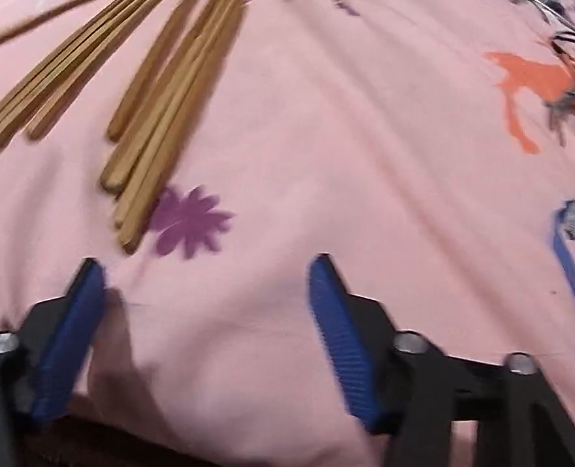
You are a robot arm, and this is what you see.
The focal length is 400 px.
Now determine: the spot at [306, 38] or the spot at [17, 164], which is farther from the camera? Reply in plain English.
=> Between the spot at [306, 38] and the spot at [17, 164], the object deeper in the scene is the spot at [306, 38].
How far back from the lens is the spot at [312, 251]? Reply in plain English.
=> From the viewpoint of this photo, the spot at [312, 251] is 14.2 centimeters away.
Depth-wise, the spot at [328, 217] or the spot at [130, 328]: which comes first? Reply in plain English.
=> In the depth comparison of the spot at [328, 217] and the spot at [130, 328], the closer one is the spot at [130, 328].
